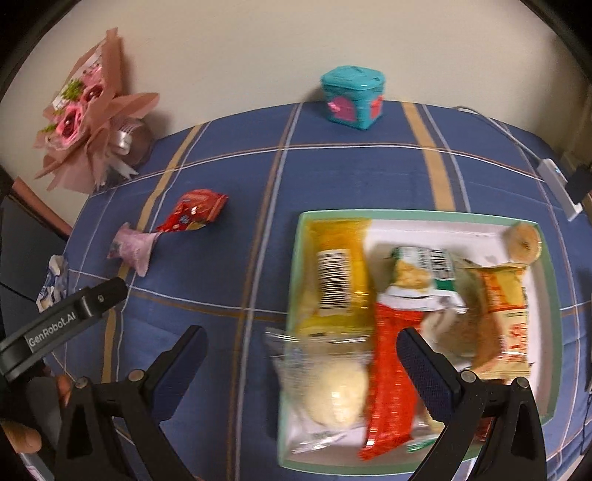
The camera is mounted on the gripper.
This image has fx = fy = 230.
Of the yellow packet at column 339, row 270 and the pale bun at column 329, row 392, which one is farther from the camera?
yellow packet
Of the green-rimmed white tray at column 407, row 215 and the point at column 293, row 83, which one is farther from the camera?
point at column 293, row 83
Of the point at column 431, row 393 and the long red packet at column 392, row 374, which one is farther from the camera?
long red packet at column 392, row 374
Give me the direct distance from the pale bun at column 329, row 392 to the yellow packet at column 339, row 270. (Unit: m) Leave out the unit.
0.088
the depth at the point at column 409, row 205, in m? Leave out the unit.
0.226
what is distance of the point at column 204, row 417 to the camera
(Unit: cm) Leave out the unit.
17.6
